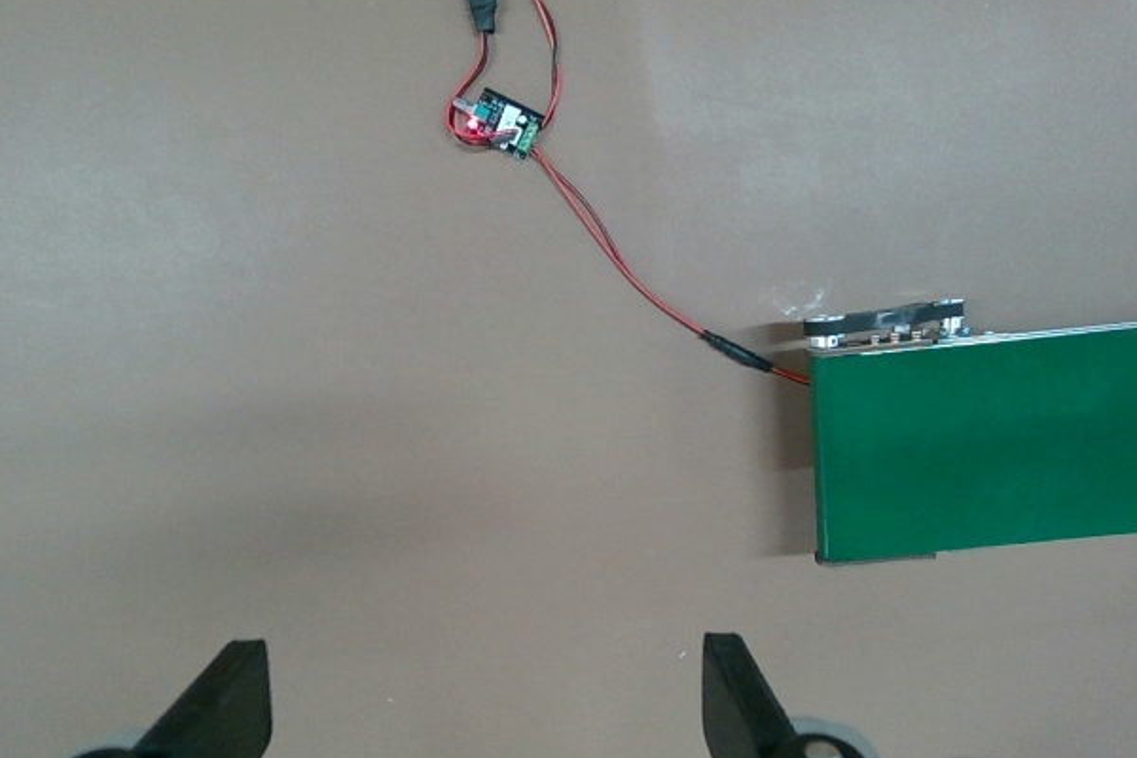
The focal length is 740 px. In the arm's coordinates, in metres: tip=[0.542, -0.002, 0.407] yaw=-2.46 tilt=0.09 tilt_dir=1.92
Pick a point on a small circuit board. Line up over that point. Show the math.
Small circuit board: at (512, 126)
Spot straight below the gripper: (538, 364)
Offset right in the picture ~ -0.016 m
Offset up in the picture ~ 0.178 m
Picture right, in the arm's axes = (cos(yaw), sin(yaw)) = (cos(-2.46), sin(-2.46)) = (-0.777, -0.630)
Picture up, in the arm's axes = (-sin(yaw), cos(yaw)) = (0.630, -0.777)
Move = offset right * picture right + offset up * picture up = -0.016 * (-0.777, -0.630) + 0.178 * (0.630, -0.777) = (0.125, -0.128) m
New position = tip + move = (0.542, -0.002) + (0.125, -0.128) = (0.667, -0.130) m
Length of the move = sqrt(0.125**2 + (-0.128)**2) = 0.179 m
Lined up before the move (within 0.02 m)? 0.179 >= 0.02, so no
